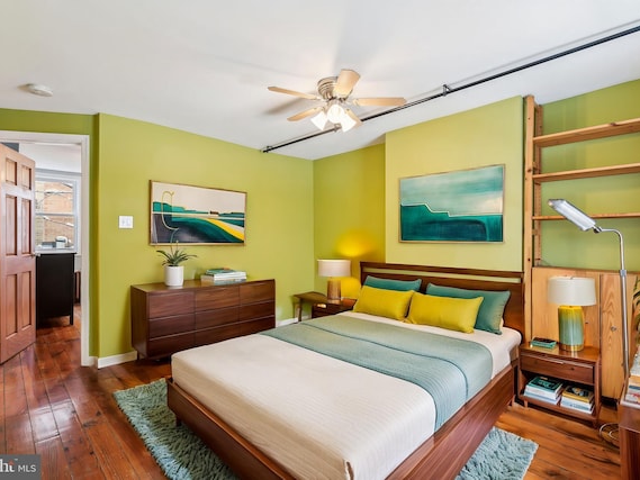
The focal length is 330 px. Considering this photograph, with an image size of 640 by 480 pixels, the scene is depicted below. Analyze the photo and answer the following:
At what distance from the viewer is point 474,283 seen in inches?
121

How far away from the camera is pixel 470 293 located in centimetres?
290

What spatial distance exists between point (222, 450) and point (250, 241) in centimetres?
304

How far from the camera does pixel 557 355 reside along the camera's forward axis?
244cm

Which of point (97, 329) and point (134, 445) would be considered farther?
point (97, 329)

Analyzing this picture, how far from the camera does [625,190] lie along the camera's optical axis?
2556mm

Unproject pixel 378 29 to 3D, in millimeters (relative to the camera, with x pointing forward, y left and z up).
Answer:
(1977, -349, 1256)

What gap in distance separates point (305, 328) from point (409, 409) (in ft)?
4.53

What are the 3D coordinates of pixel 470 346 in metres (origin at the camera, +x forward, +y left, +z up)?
(2.30, -1.05, -0.74)

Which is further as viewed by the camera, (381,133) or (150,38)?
(381,133)

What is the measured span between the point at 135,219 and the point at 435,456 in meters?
3.44

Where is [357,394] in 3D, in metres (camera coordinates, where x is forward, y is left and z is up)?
(1.61, -0.18, -0.75)

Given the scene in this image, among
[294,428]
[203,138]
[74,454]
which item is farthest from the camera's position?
[203,138]

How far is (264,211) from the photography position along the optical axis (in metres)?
4.69

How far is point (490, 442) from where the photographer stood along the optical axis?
211 centimetres

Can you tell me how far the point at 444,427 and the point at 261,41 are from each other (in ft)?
8.14

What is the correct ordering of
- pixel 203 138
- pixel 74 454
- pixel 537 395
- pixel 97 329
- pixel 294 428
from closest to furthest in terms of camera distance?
pixel 294 428 → pixel 74 454 → pixel 537 395 → pixel 97 329 → pixel 203 138

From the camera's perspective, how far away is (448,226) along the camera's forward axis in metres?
3.29

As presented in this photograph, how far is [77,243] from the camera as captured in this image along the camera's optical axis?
21.2ft

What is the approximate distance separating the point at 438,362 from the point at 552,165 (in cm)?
213

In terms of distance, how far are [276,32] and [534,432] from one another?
310 cm

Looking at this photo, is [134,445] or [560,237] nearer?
[134,445]

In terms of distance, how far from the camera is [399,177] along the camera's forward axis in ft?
12.0
